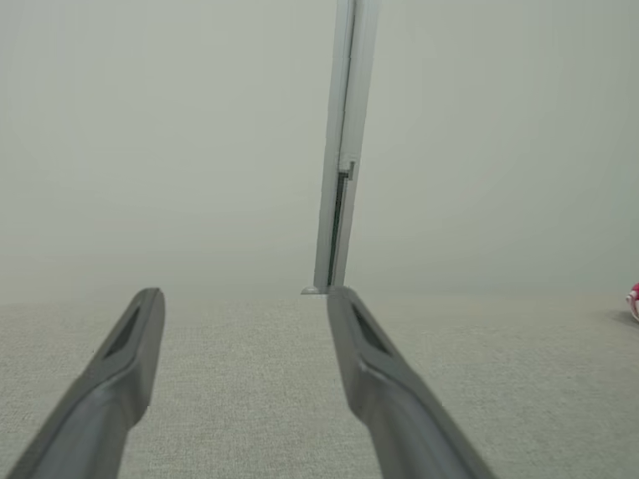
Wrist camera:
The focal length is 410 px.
With the spot at pixel column 237, row 445 set to zero depth, the spot at pixel column 564, row 359 sits at 15.5 cm.
The spot at pixel column 613, row 451 and the spot at pixel column 397, row 257 sit about 59.8 cm from each other.
The camera is separated from the spot at pixel column 236, row 341 by 39.7 cm.
